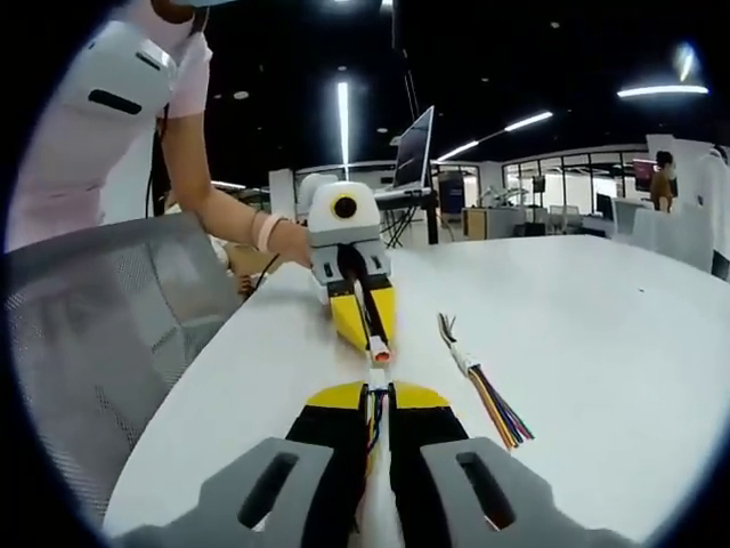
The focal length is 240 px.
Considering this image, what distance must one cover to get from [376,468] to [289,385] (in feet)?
0.30

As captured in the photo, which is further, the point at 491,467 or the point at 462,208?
the point at 462,208

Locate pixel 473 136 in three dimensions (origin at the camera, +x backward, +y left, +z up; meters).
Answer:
(-4.252, -2.196, 3.065)

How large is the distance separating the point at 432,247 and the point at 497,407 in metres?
0.54

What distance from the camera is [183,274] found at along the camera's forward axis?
0.24 meters

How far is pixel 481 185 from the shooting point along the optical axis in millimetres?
5126

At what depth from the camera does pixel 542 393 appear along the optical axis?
11.4cm

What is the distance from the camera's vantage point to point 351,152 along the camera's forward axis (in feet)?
15.89

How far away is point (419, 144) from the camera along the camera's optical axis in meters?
0.61

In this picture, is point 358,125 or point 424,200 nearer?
point 424,200

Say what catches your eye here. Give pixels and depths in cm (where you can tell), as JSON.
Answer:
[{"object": "connector", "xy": [379, 349], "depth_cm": 15.9}, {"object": "desk", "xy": [593, 331]}]

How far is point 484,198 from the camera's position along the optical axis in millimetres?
4927

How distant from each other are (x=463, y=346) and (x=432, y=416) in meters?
0.12

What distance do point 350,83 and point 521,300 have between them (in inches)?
128.80

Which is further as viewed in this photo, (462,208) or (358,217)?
(462,208)

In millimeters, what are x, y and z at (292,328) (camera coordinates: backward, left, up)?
(-246, 86, -54)

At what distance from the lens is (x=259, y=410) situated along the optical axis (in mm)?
129

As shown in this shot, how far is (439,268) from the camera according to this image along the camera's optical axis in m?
0.42
